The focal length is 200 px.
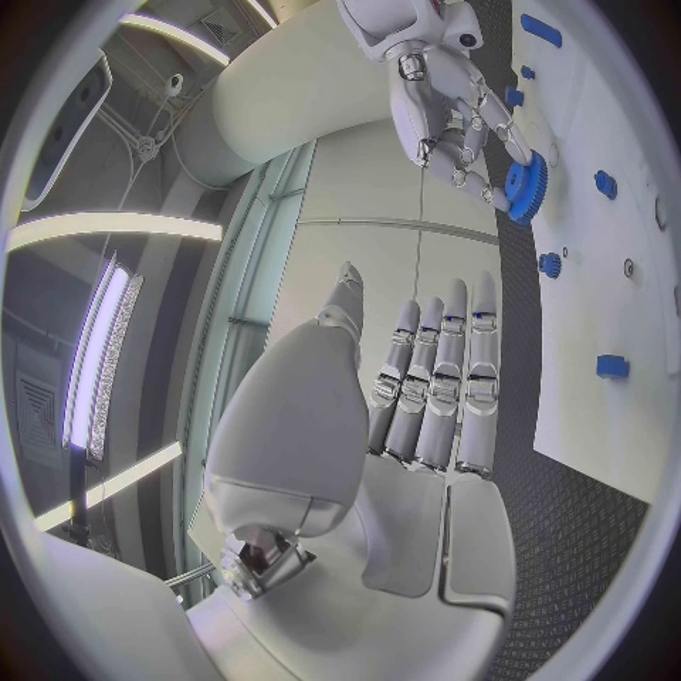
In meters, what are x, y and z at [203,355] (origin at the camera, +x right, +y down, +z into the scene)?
(-1.320, 0.087, 1.527)

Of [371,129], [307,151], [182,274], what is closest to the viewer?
[371,129]

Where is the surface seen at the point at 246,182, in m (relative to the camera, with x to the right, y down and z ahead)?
(-0.929, -1.233, 1.443)

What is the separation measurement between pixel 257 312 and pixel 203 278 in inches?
23.15

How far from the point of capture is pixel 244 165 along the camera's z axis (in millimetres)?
1244

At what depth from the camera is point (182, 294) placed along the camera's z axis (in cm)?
133.2

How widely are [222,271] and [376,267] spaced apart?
1.48 m

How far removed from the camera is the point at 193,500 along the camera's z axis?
136.3cm

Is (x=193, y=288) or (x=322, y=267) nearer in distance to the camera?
(x=322, y=267)

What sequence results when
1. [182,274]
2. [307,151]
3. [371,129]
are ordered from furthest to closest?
[307,151]
[182,274]
[371,129]

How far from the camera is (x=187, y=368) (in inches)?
51.79

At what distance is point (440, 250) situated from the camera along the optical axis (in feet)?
2.60

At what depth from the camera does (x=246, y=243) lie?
5.728 feet

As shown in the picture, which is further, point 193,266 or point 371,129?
point 193,266

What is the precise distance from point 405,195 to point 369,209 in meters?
0.20

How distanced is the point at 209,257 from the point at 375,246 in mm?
1437

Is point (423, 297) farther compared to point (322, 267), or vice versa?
point (322, 267)

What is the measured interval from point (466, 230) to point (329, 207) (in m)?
0.77

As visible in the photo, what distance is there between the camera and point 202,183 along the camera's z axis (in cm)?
125.3

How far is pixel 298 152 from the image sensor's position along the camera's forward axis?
5.984ft

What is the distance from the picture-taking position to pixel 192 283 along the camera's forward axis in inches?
54.88

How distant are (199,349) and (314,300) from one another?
1.28 m

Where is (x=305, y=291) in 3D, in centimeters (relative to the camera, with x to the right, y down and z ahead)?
(-21.3, -23.5, 105.0)
